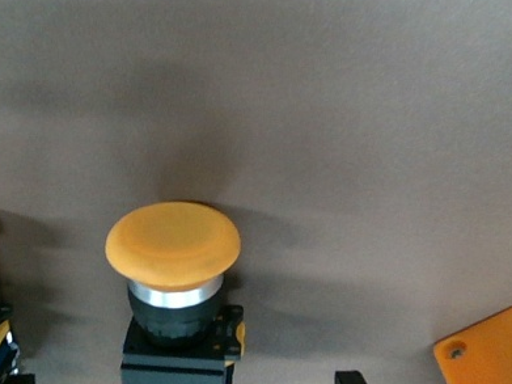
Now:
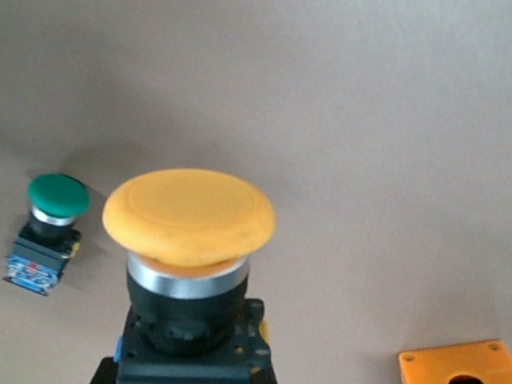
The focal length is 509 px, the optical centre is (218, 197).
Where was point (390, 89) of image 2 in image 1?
out of view
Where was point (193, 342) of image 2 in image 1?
moved
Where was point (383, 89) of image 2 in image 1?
out of view
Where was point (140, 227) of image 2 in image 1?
moved
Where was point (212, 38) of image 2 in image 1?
out of view
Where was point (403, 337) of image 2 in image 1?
[426, 313]
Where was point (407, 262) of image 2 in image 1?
[357, 159]
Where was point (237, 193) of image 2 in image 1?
moved
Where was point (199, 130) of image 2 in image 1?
out of view
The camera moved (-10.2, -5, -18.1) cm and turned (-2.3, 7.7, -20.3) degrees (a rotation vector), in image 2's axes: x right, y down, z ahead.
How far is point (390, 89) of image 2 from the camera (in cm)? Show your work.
Same point in image 1: out of view, so can't triangulate
Estimated depth ≈ 29.0 cm
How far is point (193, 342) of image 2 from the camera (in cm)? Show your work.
Same point in image 1: it moved, so can't triangulate
Estimated depth ≈ 12.1 cm
